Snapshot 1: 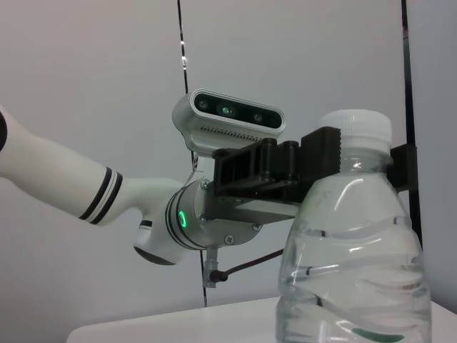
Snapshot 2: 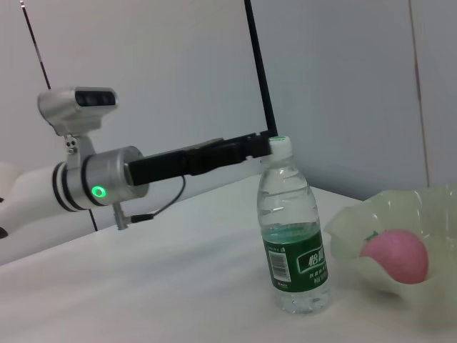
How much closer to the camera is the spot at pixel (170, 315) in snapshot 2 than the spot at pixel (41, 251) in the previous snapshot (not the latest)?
0.211 m.
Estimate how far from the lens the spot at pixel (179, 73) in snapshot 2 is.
0.836 m.
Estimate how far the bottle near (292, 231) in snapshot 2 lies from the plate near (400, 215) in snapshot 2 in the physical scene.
0.191 m.
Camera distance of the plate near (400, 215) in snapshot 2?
0.530 m.
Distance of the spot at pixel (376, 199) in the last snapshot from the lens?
0.540 m.
